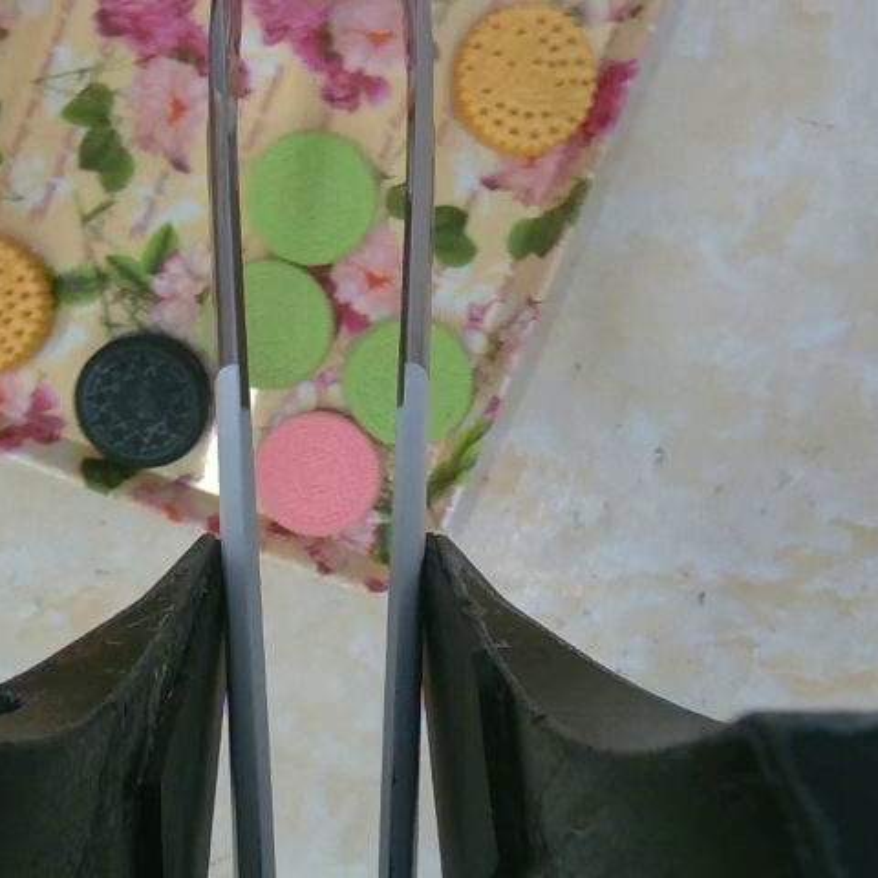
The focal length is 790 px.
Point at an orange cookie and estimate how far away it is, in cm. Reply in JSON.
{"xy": [525, 53], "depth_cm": 25.9}
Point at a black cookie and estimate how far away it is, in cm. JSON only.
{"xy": [143, 385], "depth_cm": 26.8}
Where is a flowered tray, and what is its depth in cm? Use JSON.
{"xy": [57, 154], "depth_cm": 27.3}
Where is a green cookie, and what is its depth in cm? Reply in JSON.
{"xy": [370, 379], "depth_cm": 27.3}
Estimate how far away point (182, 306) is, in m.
0.28
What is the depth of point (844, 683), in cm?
29.8
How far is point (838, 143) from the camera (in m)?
0.28
